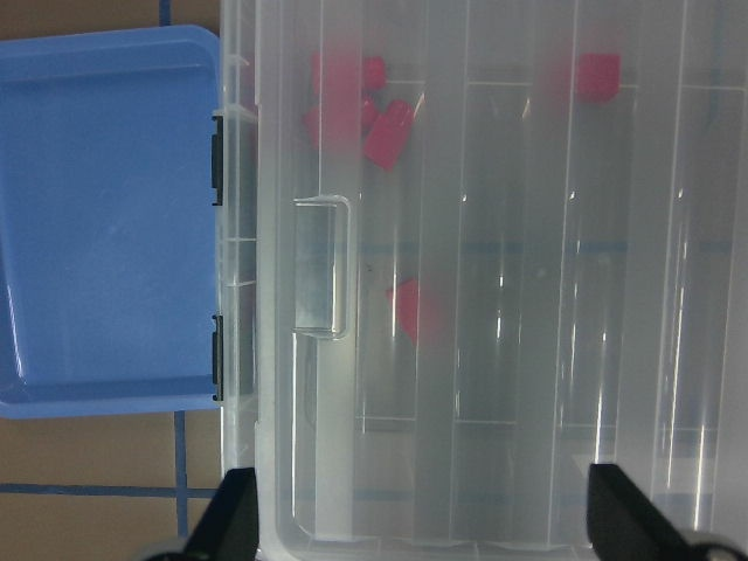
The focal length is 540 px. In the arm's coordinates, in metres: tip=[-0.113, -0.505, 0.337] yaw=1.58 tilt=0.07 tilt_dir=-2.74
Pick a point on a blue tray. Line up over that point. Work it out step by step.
Blue tray: pixel (105, 223)
Spot straight below the gripper: (403, 326)
Offset right in the picture ~ -0.271 m
Offset up in the picture ~ 0.100 m
Picture right, in the arm's axes = (cos(yaw), sin(yaw)) = (cos(1.58), sin(1.58)) = (-0.009, 1.000)
Picture up, in the arm's axes = (-sin(yaw), cos(yaw)) = (-1.000, -0.009)
Move = offset right * picture right + offset up * picture up = -0.271 * (-0.009, 1.000) + 0.100 * (-1.000, -0.009) = (-0.098, -0.272) m
Target = tip + move = (-0.113, -0.505) + (-0.098, -0.272) = (-0.211, -0.777) m
Distance to move = sqrt((-0.098)**2 + (-0.272)**2) = 0.289 m
Already lined up (within 0.02 m)? 0.289 >= 0.02, so no
